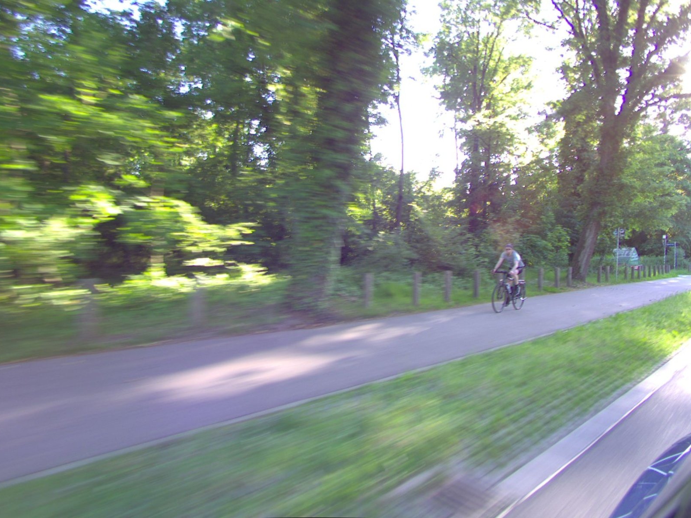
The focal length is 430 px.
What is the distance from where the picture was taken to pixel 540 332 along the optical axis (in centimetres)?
833

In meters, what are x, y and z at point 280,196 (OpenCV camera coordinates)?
(-1.46, -1.35, 9.52)

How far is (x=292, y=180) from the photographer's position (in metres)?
8.45

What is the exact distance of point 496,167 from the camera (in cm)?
3195

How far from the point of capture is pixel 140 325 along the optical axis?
20.9ft

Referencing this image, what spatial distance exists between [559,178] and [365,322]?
90.3ft

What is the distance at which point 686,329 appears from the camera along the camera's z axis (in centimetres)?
914

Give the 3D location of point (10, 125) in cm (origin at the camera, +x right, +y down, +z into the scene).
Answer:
(-476, -183, 576)

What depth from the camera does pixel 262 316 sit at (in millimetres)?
7544

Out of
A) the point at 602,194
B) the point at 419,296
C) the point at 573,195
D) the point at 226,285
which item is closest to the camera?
the point at 226,285

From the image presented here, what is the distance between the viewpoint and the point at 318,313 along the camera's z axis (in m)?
8.07

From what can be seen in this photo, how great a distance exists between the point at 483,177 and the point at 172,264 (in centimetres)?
2791

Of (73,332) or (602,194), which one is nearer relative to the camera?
(73,332)

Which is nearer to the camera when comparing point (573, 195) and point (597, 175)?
point (597, 175)

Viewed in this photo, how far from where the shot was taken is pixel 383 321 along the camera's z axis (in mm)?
8489

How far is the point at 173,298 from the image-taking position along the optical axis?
8054 mm

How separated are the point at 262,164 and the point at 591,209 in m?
15.0

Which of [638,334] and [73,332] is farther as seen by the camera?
[638,334]

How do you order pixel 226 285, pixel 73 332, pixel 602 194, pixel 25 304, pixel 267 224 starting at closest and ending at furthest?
1. pixel 73 332
2. pixel 25 304
3. pixel 226 285
4. pixel 267 224
5. pixel 602 194

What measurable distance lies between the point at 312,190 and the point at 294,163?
73cm

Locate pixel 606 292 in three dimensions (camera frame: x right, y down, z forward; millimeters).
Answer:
(9697, 1185, 16721)

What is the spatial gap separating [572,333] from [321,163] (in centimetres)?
536

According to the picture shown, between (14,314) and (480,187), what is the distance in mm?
33762
